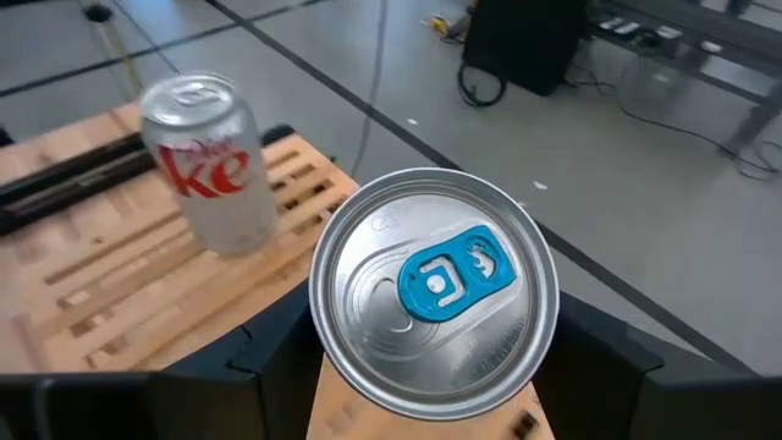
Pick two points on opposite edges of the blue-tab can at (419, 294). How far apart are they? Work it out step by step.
Real size ≈ 5.1 cm
Edge pixels: (310, 294), (557, 294)
Size in the image = 557 - 310 = 247 px
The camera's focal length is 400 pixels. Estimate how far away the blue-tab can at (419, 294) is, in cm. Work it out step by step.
Depth = focal length × real size / size in the image = 400 × 5.1 / 247 = 8.3 cm
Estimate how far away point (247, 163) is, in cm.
25.5
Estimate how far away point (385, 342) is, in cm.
8.0
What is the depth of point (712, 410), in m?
0.047
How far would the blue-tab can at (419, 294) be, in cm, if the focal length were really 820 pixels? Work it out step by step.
Depth = focal length × real size / size in the image = 820 × 5.1 / 247 = 16.9 cm
